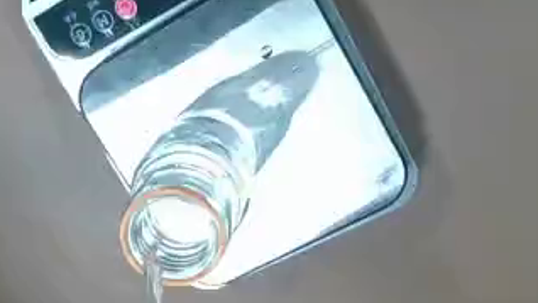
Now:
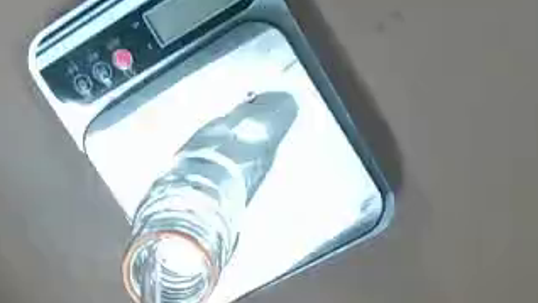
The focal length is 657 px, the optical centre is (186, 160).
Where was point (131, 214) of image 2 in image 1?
[129, 177]
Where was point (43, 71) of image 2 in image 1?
[37, 19]
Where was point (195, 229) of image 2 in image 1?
[202, 186]
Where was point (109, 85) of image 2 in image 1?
[109, 36]
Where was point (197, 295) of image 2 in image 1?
[201, 263]
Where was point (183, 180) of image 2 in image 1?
[190, 137]
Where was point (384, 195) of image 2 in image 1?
[407, 166]
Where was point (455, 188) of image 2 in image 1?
[483, 163]
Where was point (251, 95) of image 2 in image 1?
[265, 49]
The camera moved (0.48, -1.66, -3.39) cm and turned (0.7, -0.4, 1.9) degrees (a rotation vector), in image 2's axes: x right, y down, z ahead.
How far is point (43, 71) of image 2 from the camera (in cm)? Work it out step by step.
In image 1: (37, 19)
Lens distortion: small
Corrected for the turn = (37, 19) rotated by (-0.7, 0.4, -1.9) degrees = (38, 33)
Disparity in y = 33 - 71 = -38 px
Pixels from centre = 33 - 160 = -127 px
Depth = (focal length × move down - pixels from centre × move ahead) / disparity = (657 × (-1.66) - (-127) × (-3.39)) / (-38) = (-1090.62 - 430.53) / (-38) = -1521.15 / (-38) = 40.0 cm
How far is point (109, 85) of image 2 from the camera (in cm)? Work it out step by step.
In image 1: (109, 36)
Lens distortion: small
Corrected for the turn = (109, 36) rotated by (-0.7, 0.4, -1.9) degrees = (110, 47)
Disparity in y = 47 - 85 = -38 px
Pixels from centre = 47 - 160 = -113 px
Depth = (focal length × move down - pixels from centre × move ahead) / disparity = (657 × (-1.66) - (-113) × (-3.39)) / (-38) = (-1090.62 - 383.07) / (-38) = -1473.69 / (-38) = 38.8 cm
